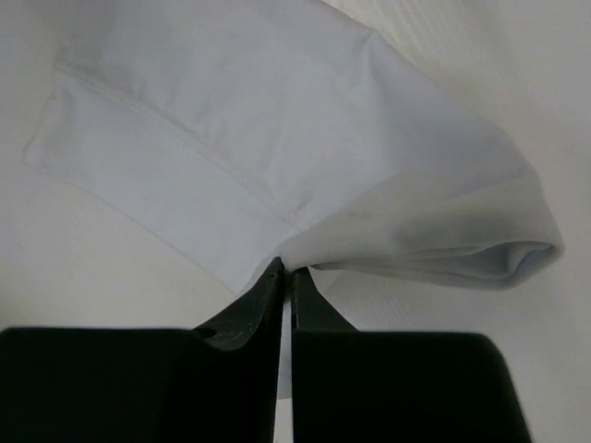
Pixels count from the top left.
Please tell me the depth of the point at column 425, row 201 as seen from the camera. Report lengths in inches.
8.7

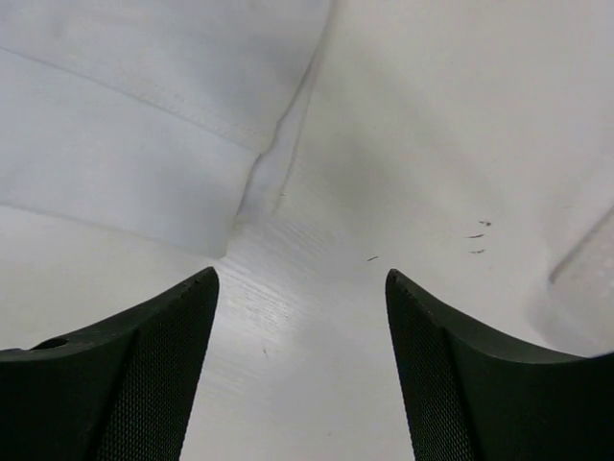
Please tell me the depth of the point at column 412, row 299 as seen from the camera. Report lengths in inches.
4.3

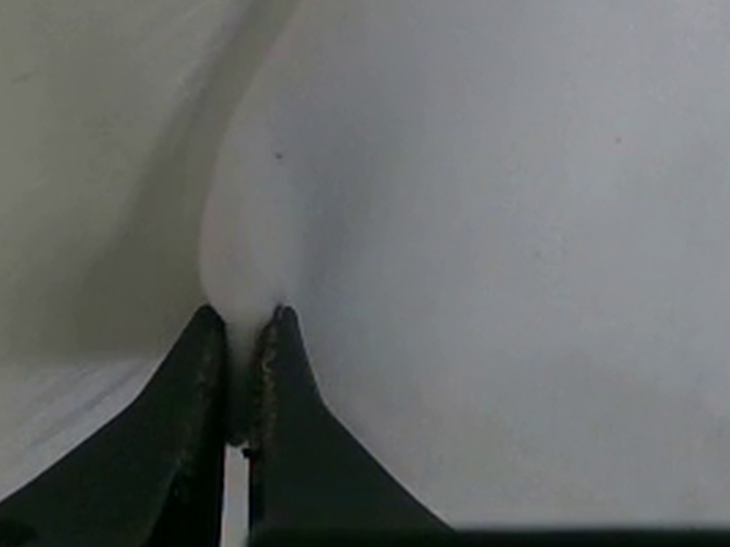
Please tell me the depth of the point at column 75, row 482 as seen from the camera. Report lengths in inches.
3.4

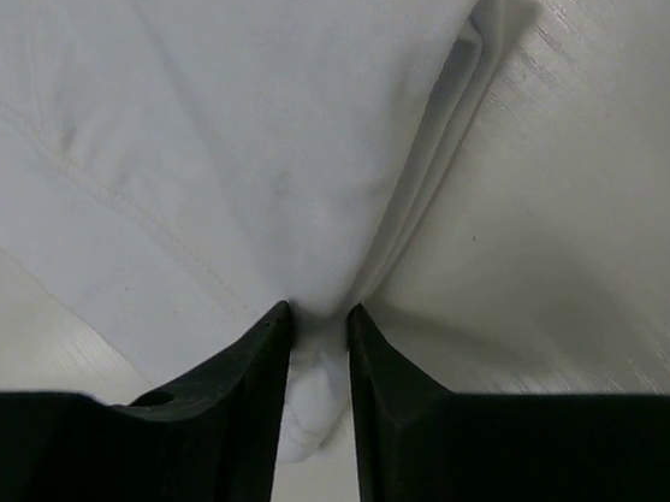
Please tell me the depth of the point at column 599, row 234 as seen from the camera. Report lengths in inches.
4.2

